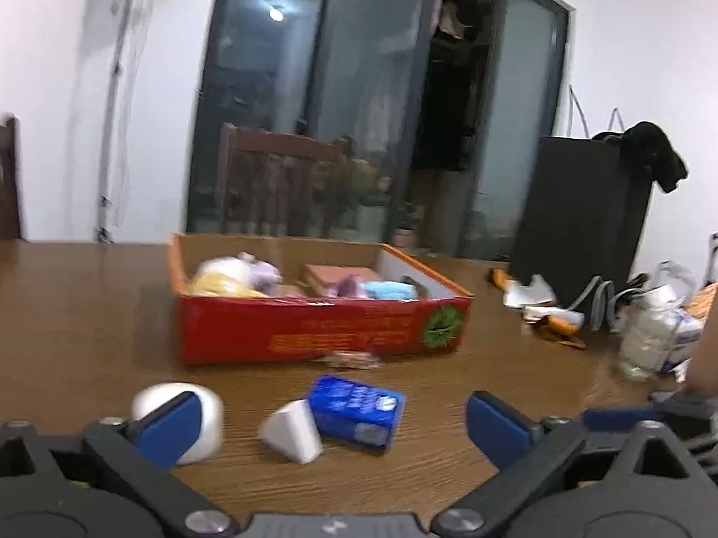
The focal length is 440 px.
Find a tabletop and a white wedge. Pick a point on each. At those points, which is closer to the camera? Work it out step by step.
Tabletop: pixel (78, 307), depth ≈ 45.5 cm
White wedge: pixel (292, 430), depth ≈ 29.4 cm
Comparison: 29.4 < 45.5
Answer: white wedge
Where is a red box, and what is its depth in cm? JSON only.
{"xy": [326, 329], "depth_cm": 42.9}
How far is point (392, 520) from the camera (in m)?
0.061
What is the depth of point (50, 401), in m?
0.293
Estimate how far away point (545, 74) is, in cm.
246.8
